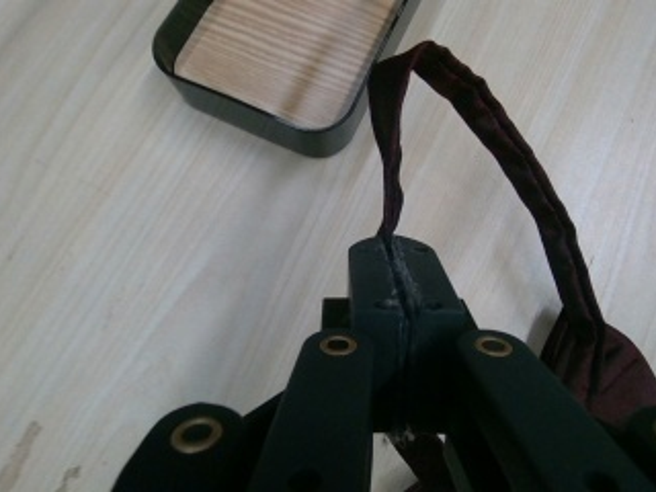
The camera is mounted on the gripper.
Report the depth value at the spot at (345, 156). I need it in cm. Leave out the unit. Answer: 22.0
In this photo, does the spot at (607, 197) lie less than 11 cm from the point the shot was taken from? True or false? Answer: false
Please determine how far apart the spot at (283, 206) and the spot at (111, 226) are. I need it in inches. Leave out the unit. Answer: 3.3
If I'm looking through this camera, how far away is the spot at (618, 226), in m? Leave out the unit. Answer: 0.207
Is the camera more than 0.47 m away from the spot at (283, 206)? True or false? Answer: false
